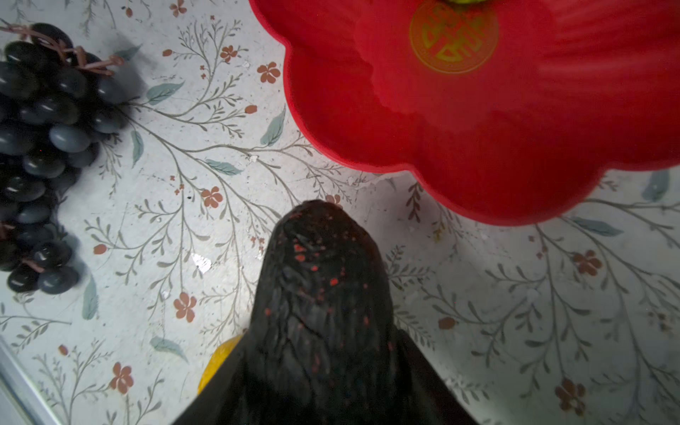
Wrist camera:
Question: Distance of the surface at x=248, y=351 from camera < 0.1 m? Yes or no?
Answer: yes

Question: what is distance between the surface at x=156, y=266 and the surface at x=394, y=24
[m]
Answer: roughly 0.236 m

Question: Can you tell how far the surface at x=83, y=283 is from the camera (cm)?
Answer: Roughly 17.5 cm.

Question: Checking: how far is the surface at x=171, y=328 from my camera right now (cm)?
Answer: Estimated at 16.6 cm.

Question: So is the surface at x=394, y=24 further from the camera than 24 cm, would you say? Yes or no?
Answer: no

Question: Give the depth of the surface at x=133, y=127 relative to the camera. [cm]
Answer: It's 18.3 cm away.

